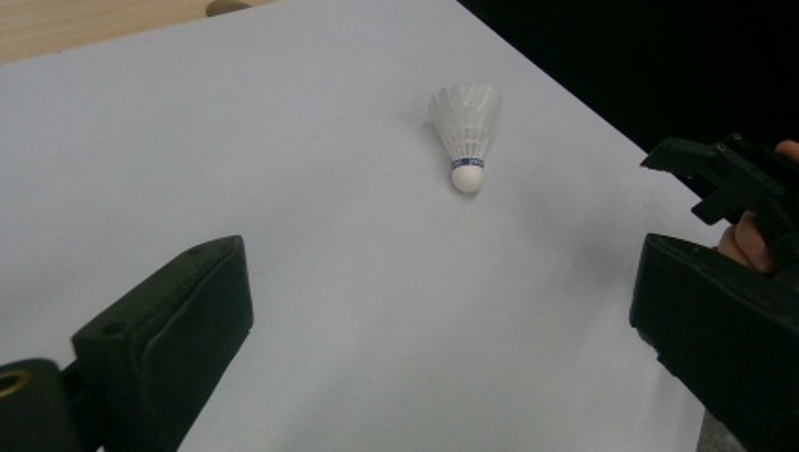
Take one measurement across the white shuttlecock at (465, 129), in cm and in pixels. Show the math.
Actual size ≈ 8.3 cm
Edge pixels: (465, 85), (465, 191)
Size in the image = 191 - 85 = 106 px
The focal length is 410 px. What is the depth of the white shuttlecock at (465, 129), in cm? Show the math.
Depth = focal length * actual size / size in the image = 410 * 8.3 / 106 = 32.1 cm
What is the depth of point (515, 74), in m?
0.46
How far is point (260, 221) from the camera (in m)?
0.26
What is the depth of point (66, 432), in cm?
5.0
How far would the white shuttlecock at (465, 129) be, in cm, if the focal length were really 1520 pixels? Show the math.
Depth = focal length * actual size / size in the image = 1520 * 8.3 / 106 = 119.0 cm
